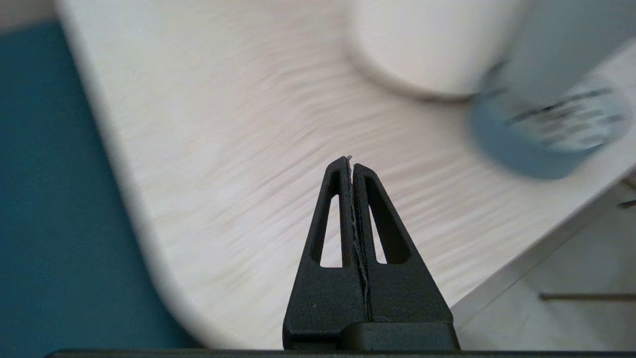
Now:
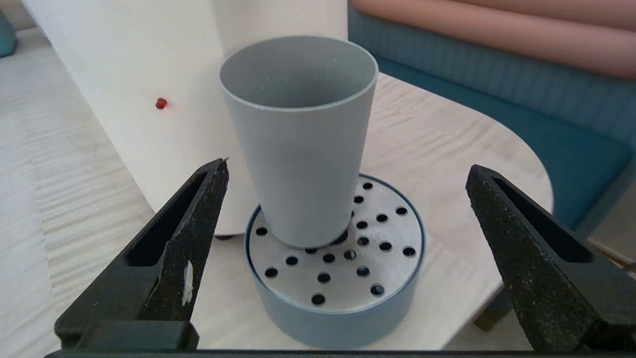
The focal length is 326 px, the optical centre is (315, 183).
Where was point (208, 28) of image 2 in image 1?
out of view
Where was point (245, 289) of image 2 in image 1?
[456, 138]
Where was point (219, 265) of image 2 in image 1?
[431, 120]
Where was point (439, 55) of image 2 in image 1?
out of view
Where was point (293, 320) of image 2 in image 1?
[519, 156]
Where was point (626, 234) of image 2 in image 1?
out of view
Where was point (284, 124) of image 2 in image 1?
out of view
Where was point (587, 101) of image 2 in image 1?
out of view
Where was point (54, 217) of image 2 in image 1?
[277, 65]
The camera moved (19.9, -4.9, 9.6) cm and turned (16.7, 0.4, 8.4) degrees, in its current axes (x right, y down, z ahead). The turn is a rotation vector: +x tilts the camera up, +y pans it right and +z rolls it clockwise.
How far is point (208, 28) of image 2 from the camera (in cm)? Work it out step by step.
In image 1: out of view, so can't triangulate
Estimated depth ≈ 17.1 cm
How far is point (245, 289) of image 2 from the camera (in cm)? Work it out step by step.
In image 1: (456, 138)
Lens distortion: small
Corrected for the turn = (456, 138) rotated by (-16.7, -0.4, -8.4) degrees = (451, 213)
Disparity in x = 451 - 245 = 206 px
Pixels from centre = 451 - 315 = 136 px
Depth = (focal length * move right - pixels from centre * move ahead) / disparity = (326 * 19.9 - 136 * 9.6) / 206 = (6487.4 - 1305.6) / 206 = 5181.8 / 206 = 25.2 cm
